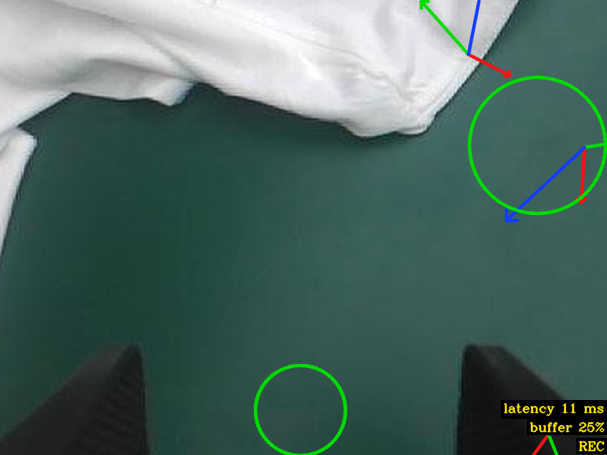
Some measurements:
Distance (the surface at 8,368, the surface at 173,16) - 0.17 metres
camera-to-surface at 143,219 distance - 0.36 metres
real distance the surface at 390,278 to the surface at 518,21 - 0.14 metres
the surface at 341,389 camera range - 0.33 metres
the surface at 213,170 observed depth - 0.36 metres
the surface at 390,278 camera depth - 0.34 metres
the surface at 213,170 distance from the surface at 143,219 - 0.04 metres
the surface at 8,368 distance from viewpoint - 0.34 metres
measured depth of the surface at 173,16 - 0.34 metres
